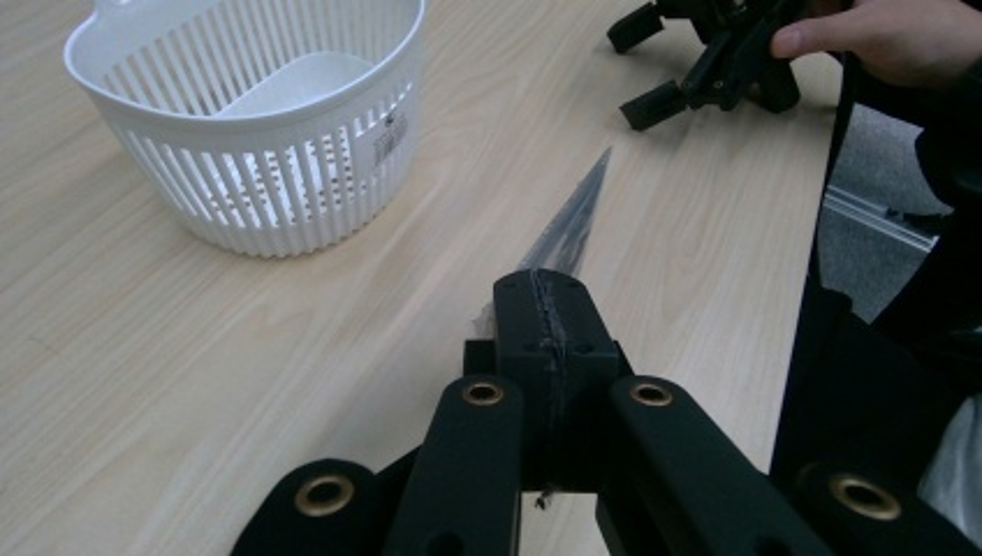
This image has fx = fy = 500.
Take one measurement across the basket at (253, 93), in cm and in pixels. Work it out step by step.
Real size ≈ 13.3 cm
Opposite edges: (112, 128), (415, 128)
Size in pixels = 415 − 112 = 303 px
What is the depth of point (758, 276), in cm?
30.6
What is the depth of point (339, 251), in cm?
28.0
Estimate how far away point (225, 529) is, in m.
0.202
